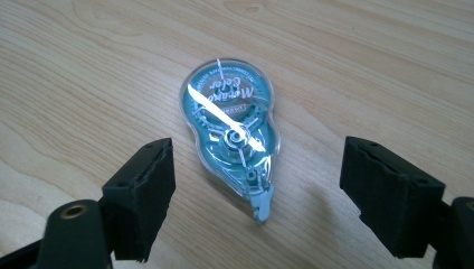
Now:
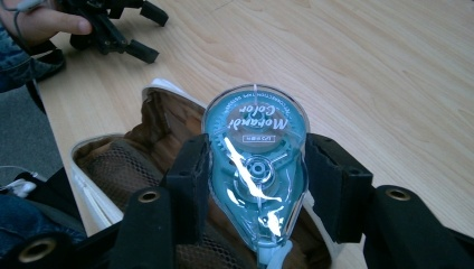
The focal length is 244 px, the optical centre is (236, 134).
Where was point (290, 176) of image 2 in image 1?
moved
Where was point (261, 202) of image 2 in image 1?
moved
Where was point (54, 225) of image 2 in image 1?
out of view
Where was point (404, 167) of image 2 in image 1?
[102, 76]
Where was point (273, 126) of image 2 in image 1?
moved
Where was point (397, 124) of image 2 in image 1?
[102, 25]
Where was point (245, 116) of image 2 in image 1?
moved
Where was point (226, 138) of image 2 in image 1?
moved
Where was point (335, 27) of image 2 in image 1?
out of view
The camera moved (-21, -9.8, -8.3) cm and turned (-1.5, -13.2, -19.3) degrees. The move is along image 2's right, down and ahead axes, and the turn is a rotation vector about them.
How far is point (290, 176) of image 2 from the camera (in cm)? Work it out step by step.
Same point in image 1: it moved, so can't triangulate
Estimated depth ≈ 8.8 cm
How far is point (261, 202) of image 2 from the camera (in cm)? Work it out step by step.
Same point in image 1: it moved, so can't triangulate
Estimated depth ≈ 8.4 cm
